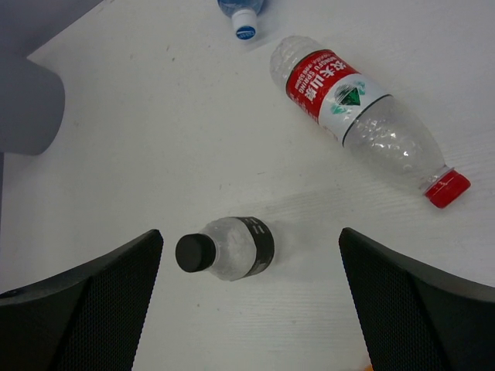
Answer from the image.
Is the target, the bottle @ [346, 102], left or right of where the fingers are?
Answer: Right.
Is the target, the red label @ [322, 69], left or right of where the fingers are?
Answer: Right.
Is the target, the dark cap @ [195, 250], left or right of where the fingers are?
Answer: Left.
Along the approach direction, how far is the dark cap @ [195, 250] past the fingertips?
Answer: 0.039 meters.
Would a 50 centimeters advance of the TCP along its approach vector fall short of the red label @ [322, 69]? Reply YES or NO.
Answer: NO.
